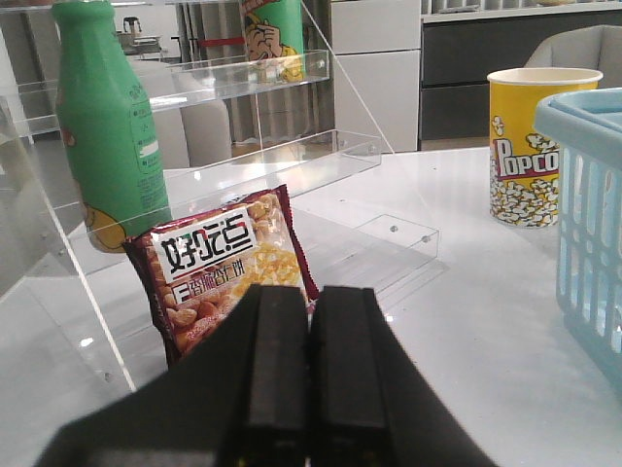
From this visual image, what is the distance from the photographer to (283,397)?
0.251 feet

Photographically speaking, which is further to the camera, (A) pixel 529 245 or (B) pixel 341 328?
(A) pixel 529 245

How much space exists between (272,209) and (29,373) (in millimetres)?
247

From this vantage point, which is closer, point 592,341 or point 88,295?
point 88,295

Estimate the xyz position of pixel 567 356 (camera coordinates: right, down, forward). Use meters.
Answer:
(0.201, 0.114, 0.378)

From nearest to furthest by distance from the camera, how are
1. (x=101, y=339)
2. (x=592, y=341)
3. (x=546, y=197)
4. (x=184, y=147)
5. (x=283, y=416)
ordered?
(x=283, y=416) < (x=592, y=341) < (x=101, y=339) < (x=546, y=197) < (x=184, y=147)

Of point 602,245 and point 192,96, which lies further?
point 192,96

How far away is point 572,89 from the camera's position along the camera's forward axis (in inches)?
19.93

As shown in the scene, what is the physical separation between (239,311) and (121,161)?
11.05 inches

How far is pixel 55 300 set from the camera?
51.0cm

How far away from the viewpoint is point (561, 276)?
40.5 centimetres

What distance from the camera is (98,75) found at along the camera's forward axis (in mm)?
330

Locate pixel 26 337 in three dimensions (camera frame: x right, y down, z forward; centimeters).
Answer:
(-26.8, 11.8, 45.3)

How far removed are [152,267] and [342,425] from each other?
0.29 meters

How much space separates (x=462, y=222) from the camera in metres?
0.62

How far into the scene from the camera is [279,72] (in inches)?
20.33

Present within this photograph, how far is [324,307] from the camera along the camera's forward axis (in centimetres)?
10.1

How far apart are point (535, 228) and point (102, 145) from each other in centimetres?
49.3

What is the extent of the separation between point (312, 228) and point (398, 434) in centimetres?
56.7

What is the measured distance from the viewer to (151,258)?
1.096 ft

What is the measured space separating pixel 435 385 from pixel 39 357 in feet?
1.11

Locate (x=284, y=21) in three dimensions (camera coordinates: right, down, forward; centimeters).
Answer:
(-2.9, -20.0, 50.6)

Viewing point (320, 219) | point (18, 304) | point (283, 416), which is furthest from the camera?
point (320, 219)
